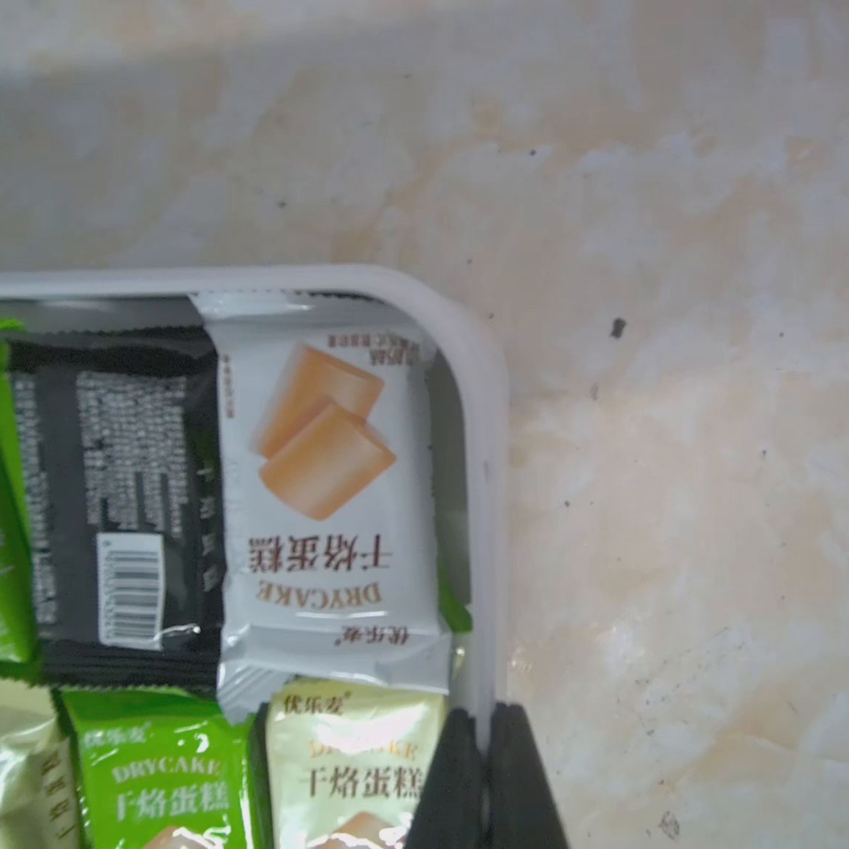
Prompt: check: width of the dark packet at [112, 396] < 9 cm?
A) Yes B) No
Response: A

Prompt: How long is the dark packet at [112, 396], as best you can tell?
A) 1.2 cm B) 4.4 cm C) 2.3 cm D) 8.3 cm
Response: D

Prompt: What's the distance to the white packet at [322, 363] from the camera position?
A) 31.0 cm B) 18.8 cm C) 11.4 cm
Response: C

